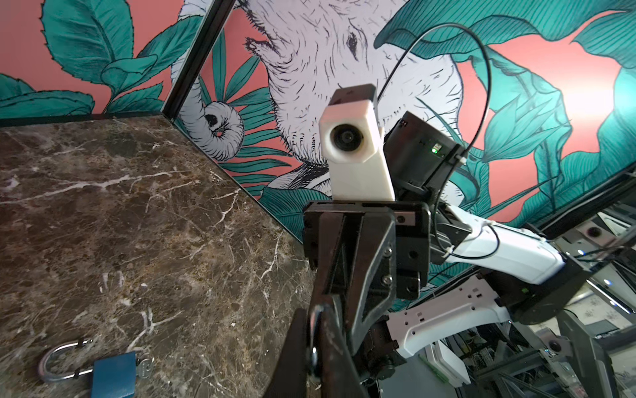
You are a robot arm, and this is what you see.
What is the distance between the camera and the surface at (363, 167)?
approximately 6.5 inches

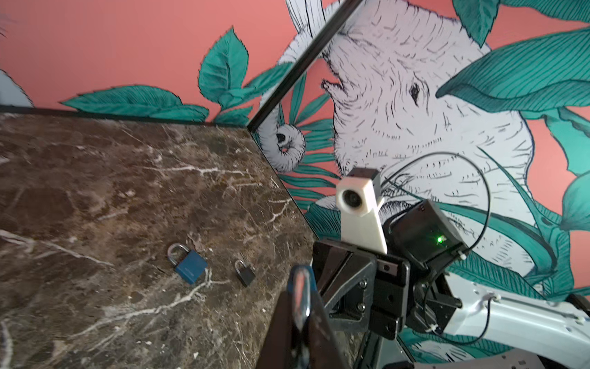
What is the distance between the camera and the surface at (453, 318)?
approximately 11.9 inches

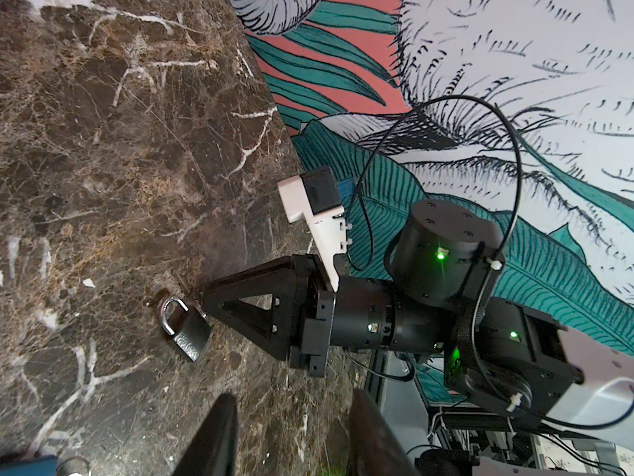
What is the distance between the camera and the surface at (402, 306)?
approximately 11.9 inches

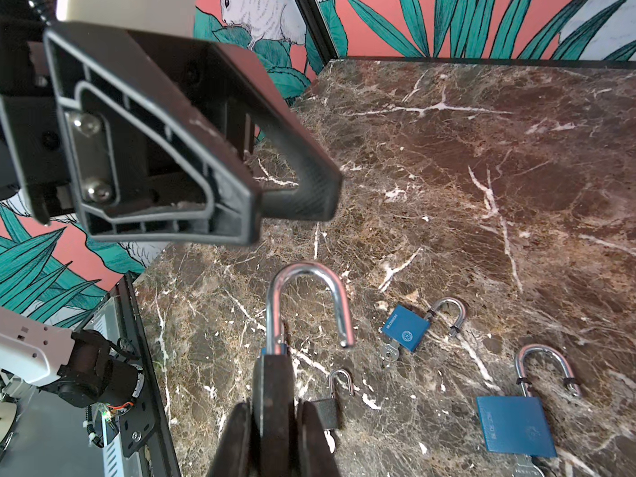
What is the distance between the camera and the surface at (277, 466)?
approximately 2.9 inches

